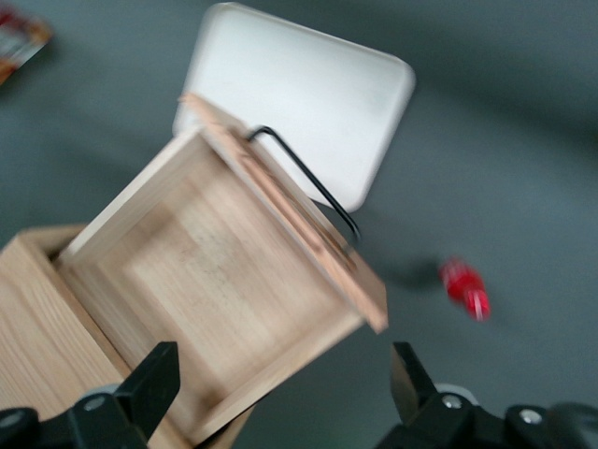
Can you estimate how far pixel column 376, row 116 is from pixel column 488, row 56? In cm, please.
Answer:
19.3 centimetres
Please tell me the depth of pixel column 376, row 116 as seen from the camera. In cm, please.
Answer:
60.8 centimetres
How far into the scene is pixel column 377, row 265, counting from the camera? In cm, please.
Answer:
63.1 centimetres
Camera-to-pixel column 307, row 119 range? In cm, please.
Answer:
63.1 centimetres
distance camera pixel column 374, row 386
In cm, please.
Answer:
65.8 centimetres
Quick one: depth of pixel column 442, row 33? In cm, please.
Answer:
57.3 centimetres
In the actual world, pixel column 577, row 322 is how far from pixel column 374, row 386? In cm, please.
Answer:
35.4 centimetres
